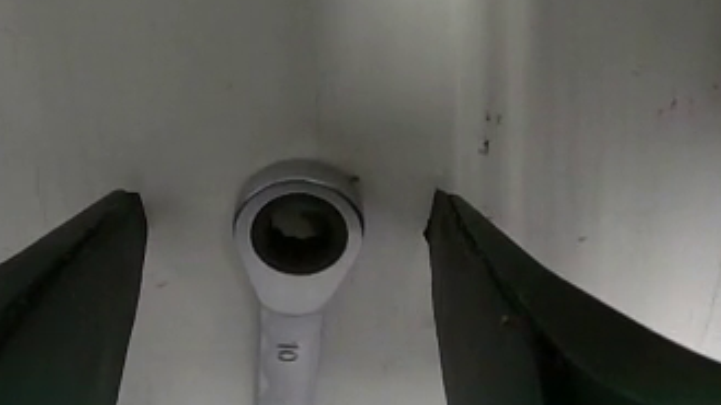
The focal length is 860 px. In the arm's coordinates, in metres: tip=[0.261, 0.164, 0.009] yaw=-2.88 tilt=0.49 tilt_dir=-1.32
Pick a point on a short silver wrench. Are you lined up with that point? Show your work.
Short silver wrench: pixel (283, 333)
Where the gripper would land: (284, 213)
Gap right in the image ≈ 0.000 m
Gap up in the image ≈ -0.025 m
Image right, in the arm's axes = (cos(yaw), sin(yaw)) = (cos(-2.88), sin(-2.88)) = (-0.966, -0.259)
Image up, in the arm's axes = (-sin(yaw), cos(yaw)) = (0.259, -0.966)
Move = gap right × image right + gap up × image up = 0.000 × (-0.966, -0.259) + (-0.025) × (0.259, -0.966) = (-0.006, 0.024) m
Target = tip + move = (0.261, 0.164) + (-0.006, 0.024) = (0.255, 0.188) m
Length of the move = √((-0.006)² + 0.024²) = 0.025 m
Lined up (within 0.02 m)? 0.025 ≥ 0.02, so no
